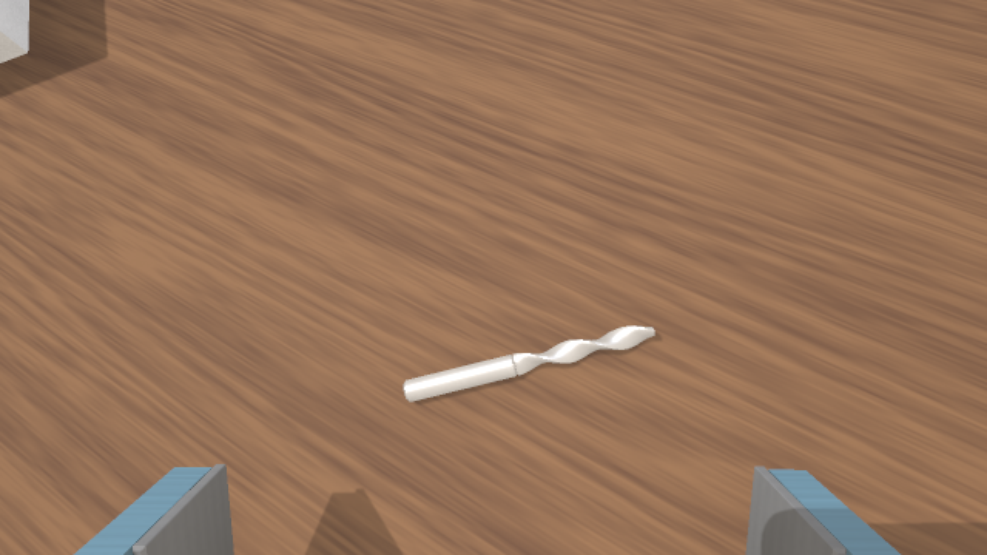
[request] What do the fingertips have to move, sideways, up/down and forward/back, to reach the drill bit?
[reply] right 0.2 inches, then up 0.7 inches, then forward 1.0 inches
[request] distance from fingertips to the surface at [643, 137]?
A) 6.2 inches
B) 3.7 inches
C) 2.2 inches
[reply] B
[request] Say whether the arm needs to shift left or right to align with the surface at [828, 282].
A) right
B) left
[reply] A
